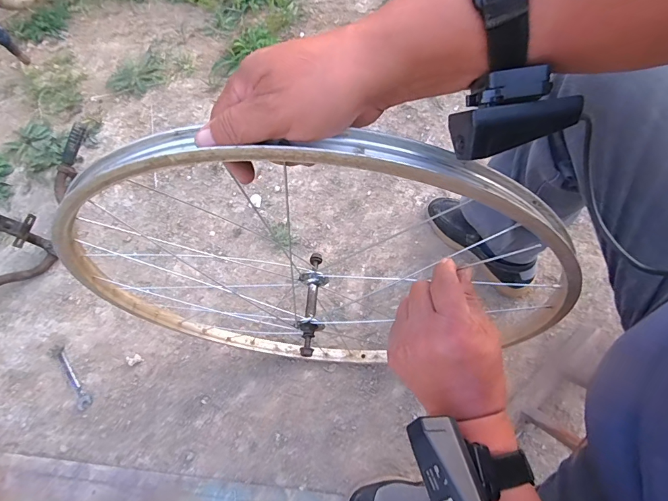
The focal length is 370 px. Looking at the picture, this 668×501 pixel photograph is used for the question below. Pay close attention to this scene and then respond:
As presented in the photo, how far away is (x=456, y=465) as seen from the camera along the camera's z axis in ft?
0.790

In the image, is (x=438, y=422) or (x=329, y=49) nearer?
(x=329, y=49)

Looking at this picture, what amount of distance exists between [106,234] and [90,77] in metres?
0.492

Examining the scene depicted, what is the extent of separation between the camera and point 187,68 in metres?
1.026

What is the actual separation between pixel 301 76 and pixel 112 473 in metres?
0.790

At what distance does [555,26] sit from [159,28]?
1.214 meters

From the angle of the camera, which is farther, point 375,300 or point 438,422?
point 375,300

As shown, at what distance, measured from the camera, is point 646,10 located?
188 millimetres

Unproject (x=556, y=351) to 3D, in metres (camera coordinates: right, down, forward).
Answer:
(0.427, 0.194, 0.712)

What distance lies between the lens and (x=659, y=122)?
13.90 inches

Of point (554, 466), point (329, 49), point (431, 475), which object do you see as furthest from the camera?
point (554, 466)

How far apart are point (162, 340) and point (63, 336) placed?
20.3cm

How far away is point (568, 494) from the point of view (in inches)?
13.52

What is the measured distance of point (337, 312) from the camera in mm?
778

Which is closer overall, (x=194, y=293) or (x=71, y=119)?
(x=194, y=293)

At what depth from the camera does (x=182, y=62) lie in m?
1.032

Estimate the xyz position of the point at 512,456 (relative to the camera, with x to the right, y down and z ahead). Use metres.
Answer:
(0.129, 0.149, 0.269)

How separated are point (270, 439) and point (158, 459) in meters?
0.206

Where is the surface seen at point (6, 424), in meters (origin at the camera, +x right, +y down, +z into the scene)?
(-0.622, 0.330, 0.704)

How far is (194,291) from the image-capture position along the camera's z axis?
0.799 metres

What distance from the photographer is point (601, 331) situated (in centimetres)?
68.9

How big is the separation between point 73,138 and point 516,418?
3.588ft

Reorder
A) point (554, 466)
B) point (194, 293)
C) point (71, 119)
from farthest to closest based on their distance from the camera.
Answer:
point (71, 119) → point (194, 293) → point (554, 466)
